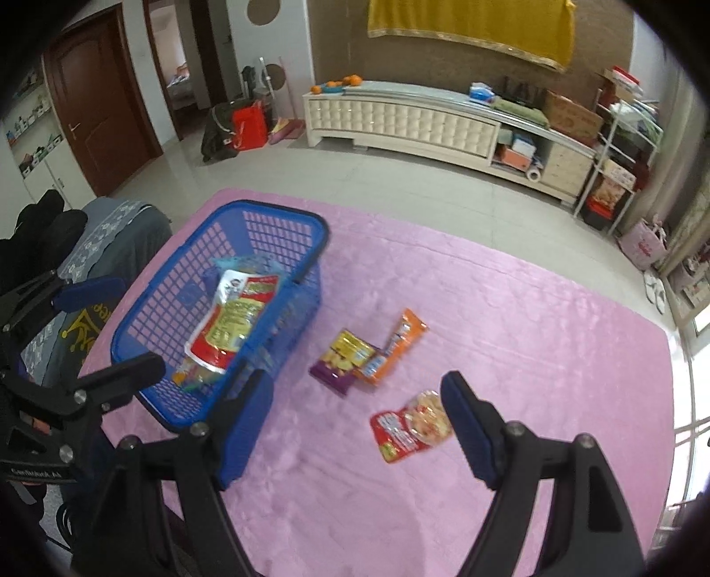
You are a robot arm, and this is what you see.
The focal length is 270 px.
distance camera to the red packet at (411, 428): 28 cm
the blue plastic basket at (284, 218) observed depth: 31 cm
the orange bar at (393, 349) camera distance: 32 cm
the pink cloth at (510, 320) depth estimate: 35 cm
